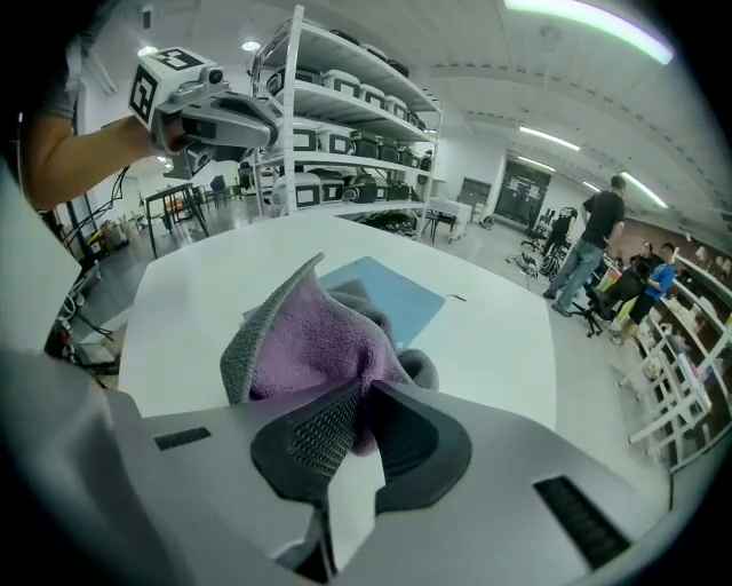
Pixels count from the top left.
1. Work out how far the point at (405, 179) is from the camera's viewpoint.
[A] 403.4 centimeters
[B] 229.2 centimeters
B
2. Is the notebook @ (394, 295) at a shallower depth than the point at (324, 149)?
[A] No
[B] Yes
B
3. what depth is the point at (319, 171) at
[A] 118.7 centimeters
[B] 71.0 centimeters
A
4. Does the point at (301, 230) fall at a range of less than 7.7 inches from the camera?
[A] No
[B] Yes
A
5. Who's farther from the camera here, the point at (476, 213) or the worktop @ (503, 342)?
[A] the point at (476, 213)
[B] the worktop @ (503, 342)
A
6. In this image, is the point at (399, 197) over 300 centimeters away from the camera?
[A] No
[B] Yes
A
